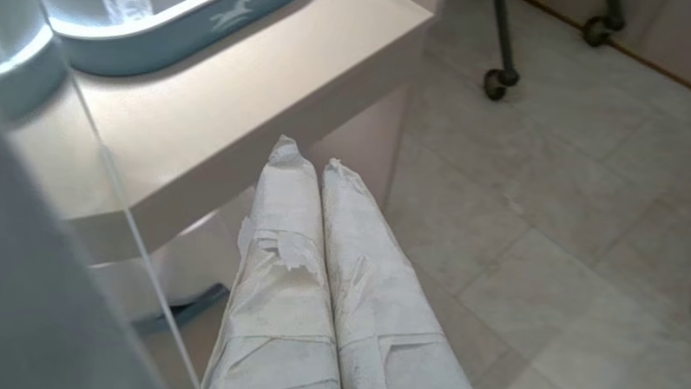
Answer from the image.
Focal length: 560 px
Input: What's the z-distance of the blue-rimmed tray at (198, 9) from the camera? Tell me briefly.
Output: From where the picture was taken, the blue-rimmed tray at (198, 9) is about 58.6 centimetres away.
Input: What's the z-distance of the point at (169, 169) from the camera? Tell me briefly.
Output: From where the picture was taken, the point at (169, 169) is about 52.9 centimetres away.
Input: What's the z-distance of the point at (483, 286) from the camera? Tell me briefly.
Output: From where the picture was taken, the point at (483, 286) is about 153.3 centimetres away.
